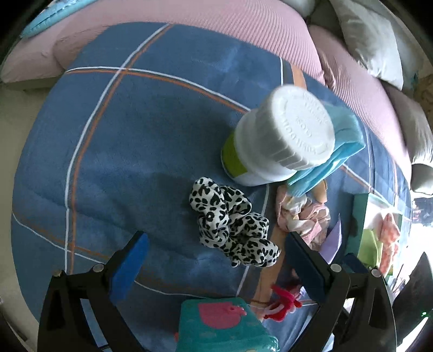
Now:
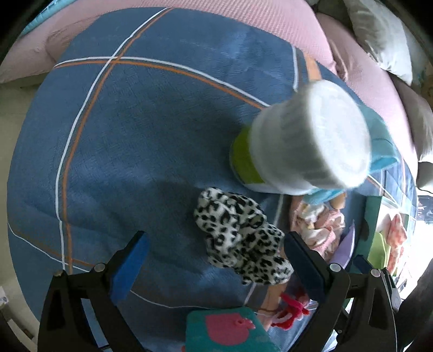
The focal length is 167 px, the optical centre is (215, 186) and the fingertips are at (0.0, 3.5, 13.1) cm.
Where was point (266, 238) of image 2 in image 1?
[252, 222]
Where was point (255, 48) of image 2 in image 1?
[246, 62]
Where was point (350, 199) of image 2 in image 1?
[336, 196]
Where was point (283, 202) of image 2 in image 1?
[269, 196]
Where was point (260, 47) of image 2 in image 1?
[250, 61]
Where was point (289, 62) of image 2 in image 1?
[276, 74]
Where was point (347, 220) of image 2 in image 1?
[334, 215]
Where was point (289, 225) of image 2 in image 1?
[276, 216]
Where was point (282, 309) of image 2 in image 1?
[274, 302]
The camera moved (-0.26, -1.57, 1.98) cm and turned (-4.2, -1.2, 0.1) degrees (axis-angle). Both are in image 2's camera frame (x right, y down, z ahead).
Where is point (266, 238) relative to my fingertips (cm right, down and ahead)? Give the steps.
Match in image 1: (252, 222)
Lens distortion: small
Corrected for the turn = (252, 222) rotated by (4.2, 1.2, -0.1) degrees = (255, 209)
Disparity in y = 209 - 238 = -29 px
Pixels from centre = 209 - 186 = 23 px
Depth = (focal length * move down - pixels from centre * move ahead) / disparity = (167 * (-1.57) - 23 * 1.98) / (-29) = (-262.19 - 45.54) / (-29) = -307.73 / (-29) = 10.6 cm
Right of the camera: about 3.4 cm
Down from the camera: about 3.5 cm
Offset = (right, down, depth) - fingertips = (3.4, 3.5, 10.6) - (0.0, 3.5, 13.1) = (3.4, 0.0, -2.5) cm
Between the fingers? maybe
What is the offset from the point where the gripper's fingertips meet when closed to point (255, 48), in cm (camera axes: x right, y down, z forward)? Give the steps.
Match in image 1: (246, 62)
Lens distortion: too large to triangulate
Estimated depth: about 13.6 cm
Right of the camera: about 4.5 cm
Down from the camera: about -15.5 cm
Offset = (right, down, depth) - fingertips = (4.5, -15.5, 13.6) - (0.0, 3.5, 13.1) = (4.5, -19.0, 0.5) cm
Between the fingers? no
